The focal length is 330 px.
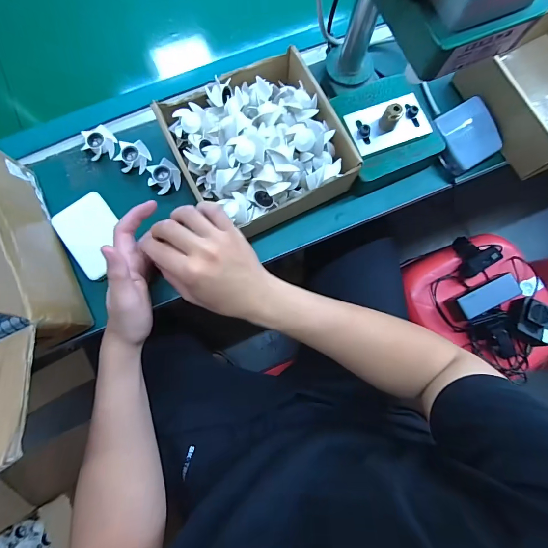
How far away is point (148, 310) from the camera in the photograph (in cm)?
34.1

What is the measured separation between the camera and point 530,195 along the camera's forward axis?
1.203 m

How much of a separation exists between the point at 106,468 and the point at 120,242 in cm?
24.0

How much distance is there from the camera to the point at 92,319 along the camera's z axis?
1.311 feet

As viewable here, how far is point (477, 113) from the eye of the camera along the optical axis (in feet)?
1.466

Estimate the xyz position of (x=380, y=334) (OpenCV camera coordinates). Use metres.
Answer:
(0.122, 0.069, 0.373)

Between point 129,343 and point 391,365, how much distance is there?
0.952 ft

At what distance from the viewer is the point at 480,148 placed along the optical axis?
44.6cm

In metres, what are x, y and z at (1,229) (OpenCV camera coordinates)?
(-0.264, -0.043, 0.316)

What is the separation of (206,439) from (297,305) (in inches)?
10.91

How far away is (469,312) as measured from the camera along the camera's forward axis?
0.635 meters

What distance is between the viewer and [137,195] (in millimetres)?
439

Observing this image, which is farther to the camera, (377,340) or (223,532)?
(377,340)

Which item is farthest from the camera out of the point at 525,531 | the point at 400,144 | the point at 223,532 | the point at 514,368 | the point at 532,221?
the point at 532,221

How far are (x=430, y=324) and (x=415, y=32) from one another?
557 mm

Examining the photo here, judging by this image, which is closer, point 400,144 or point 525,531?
point 525,531

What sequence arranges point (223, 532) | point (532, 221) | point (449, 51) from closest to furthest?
point (449, 51) → point (223, 532) → point (532, 221)

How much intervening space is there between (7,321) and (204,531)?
30.9cm

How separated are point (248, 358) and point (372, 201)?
0.758 m

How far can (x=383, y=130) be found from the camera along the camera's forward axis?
416mm

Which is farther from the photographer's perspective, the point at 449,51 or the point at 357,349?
the point at 357,349

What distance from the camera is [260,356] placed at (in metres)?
1.090

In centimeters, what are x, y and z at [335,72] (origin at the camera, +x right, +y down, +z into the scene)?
(8.4, -27.6, 44.8)
